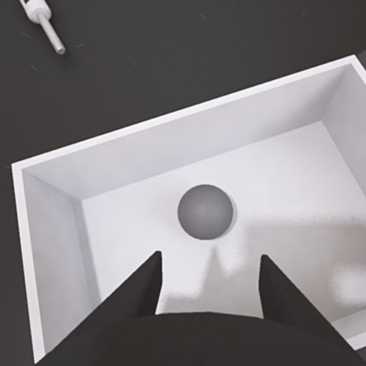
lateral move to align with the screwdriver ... Left: 0.174 m.
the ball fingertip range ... 0.080 m.
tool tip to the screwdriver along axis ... 0.240 m.
